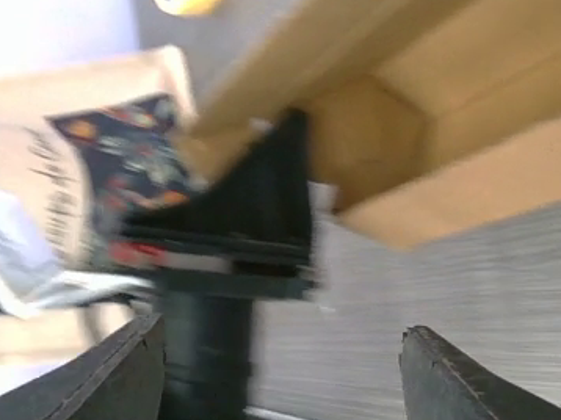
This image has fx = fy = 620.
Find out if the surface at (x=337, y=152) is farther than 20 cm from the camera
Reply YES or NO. YES
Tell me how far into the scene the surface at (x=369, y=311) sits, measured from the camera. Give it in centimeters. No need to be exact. About 45 cm
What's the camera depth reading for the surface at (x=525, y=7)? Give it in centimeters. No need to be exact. About 29 cm
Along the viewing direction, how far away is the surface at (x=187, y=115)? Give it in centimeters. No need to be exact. About 67 cm
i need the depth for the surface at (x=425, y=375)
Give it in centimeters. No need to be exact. About 12 cm
